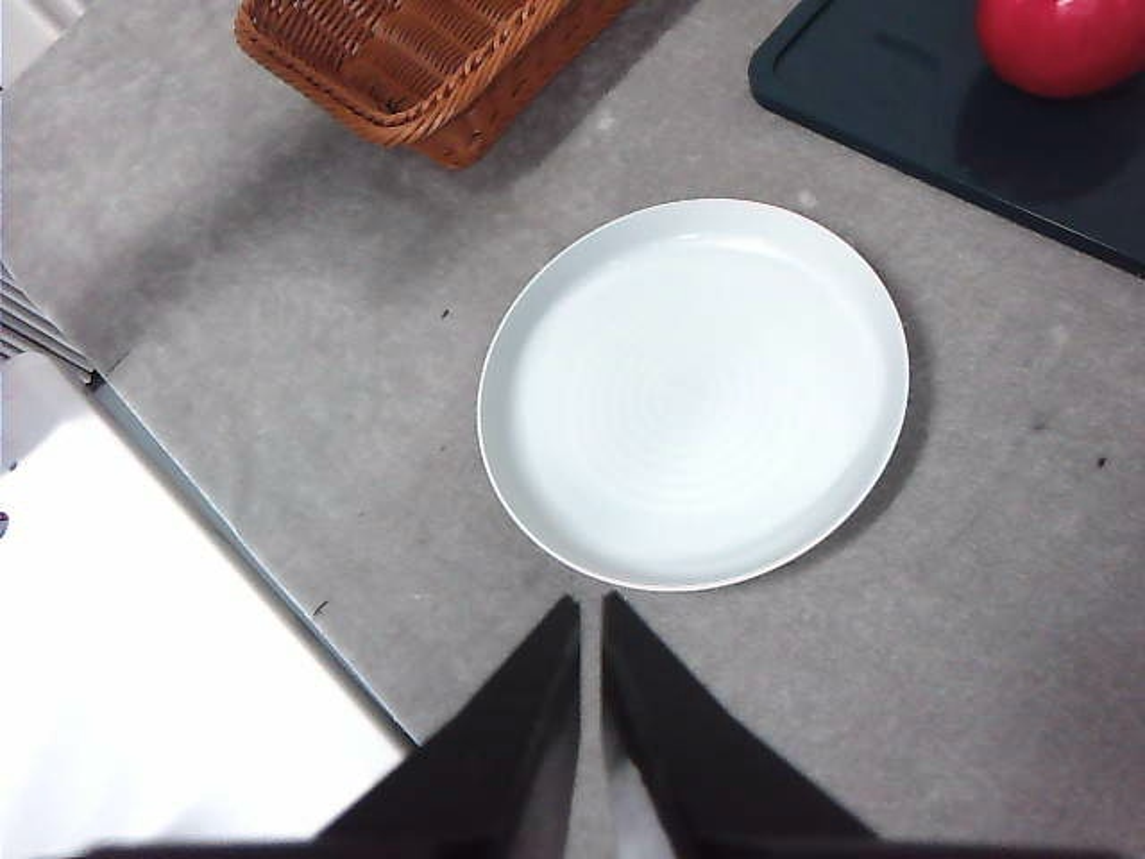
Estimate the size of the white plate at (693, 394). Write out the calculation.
Actual span ≈ 18.4 cm
Opposite edges: (480, 395), (906, 395)
Span in pixels = 906 − 480 = 426 px
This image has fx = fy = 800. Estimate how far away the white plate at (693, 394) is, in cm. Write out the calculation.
Distance = focal length × actual span / span in pixels = 800 × 18.4 / 426 = 34.6 cm
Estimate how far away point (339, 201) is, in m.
0.48
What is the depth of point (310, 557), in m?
0.39
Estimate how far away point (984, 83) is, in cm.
37.5
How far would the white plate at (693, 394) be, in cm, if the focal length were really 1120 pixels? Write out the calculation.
Distance = focal length × actual span / span in pixels = 1120 × 18.4 / 426 = 48.4 cm
